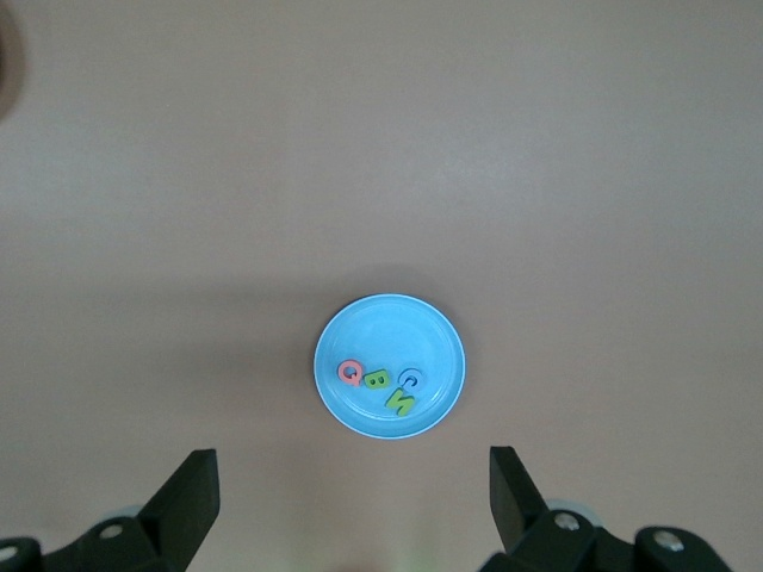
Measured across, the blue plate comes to 197mm.
